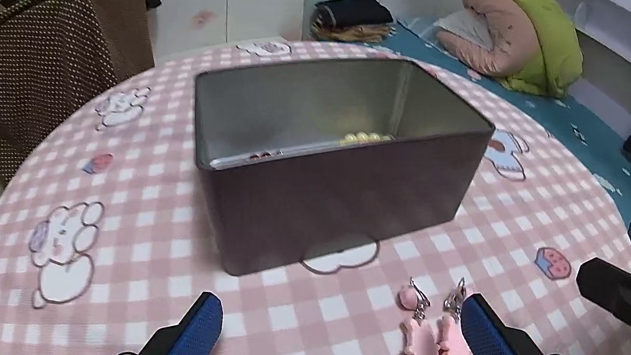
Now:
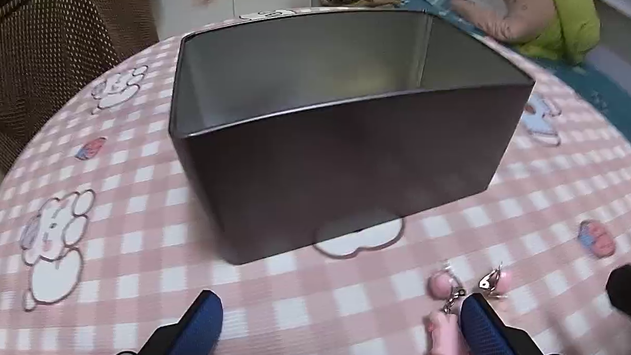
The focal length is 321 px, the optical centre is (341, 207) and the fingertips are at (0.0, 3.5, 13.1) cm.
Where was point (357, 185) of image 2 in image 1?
[341, 214]
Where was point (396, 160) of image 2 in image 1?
[375, 195]
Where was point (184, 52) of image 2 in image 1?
[196, 89]
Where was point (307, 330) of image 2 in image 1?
[296, 331]
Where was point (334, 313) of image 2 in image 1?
[319, 319]
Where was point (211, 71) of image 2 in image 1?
[219, 108]
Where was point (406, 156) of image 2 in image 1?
[383, 191]
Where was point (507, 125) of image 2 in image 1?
[471, 167]
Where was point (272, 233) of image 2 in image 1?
[269, 250]
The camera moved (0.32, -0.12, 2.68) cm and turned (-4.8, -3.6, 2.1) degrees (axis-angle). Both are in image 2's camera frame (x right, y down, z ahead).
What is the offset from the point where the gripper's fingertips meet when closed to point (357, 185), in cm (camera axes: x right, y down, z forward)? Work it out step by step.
Match in image 1: (341, 214)
Lens distortion: small
Without the rotation = (341, 214) rotated by (4.8, 3.6, -2.1) degrees = (361, 187)
Parallax in x = 361 - 357 = 4 px, too small to triangulate
Estimated depth ≈ 11.9 cm
Right of the camera = (x - centre x) × depth / focal length = (357 - 341) × 11.9 / 321 = 0.6 cm
Down from the camera = (y - centre y) × depth / focal length = (185 - 207) × 11.9 / 321 = -0.8 cm
Offset = (right, down, depth) - fingertips = (0.6, -0.8, 11.9) - (0.0, 3.5, 13.1) = (0.6, -4.3, -1.2) cm
Is that point where the fingertips would close? no
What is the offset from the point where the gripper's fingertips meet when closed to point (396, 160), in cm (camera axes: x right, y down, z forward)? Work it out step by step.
Match in image 1: (375, 195)
Lens distortion: small
Without the rotation = (375, 195) rotated by (4.8, 3.6, -2.1) degrees = (395, 166)
Parallax in y = 166 - 160 = 6 px, too small to triangulate
Estimated depth ≈ 11.7 cm
Right of the camera = (x - centre x) × depth / focal length = (396 - 341) × 11.7 / 321 = 2.0 cm
Down from the camera = (y - centre y) × depth / focal length = (160 - 207) × 11.7 / 321 = -1.7 cm
Offset = (right, down, depth) - fingertips = (2.0, -1.7, 11.7) - (0.0, 3.5, 13.1) = (2.0, -5.2, -1.4) cm
Is that point where the fingertips would close? no
